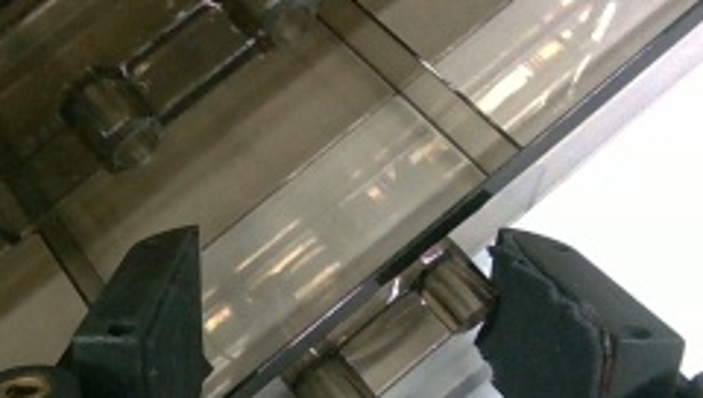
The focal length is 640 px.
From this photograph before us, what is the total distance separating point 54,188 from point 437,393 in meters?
0.07

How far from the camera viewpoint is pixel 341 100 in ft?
0.46

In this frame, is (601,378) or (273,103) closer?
(601,378)

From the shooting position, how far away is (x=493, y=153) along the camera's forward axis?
0.13 m

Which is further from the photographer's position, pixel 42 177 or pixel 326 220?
pixel 326 220

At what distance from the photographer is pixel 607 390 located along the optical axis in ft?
0.23

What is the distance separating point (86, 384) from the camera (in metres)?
0.07

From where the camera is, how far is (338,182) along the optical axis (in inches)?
5.24

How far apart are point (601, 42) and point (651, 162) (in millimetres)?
28

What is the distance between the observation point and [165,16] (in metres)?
0.08

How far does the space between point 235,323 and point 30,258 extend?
0.170 feet

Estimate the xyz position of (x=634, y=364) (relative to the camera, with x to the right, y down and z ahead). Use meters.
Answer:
(0.030, 0.018, 0.069)

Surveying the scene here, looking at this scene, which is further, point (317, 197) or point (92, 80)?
point (317, 197)

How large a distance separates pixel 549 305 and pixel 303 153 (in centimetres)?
6.9

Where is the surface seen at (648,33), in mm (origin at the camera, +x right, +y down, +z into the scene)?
(60, -33, 138)

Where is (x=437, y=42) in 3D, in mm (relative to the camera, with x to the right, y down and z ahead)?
(18, -33, 142)

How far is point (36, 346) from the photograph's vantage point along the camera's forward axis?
0.407 ft

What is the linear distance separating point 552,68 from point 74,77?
0.10 meters

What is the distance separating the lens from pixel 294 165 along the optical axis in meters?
0.14

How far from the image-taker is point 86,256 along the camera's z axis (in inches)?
5.17

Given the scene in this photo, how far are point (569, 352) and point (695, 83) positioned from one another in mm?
82
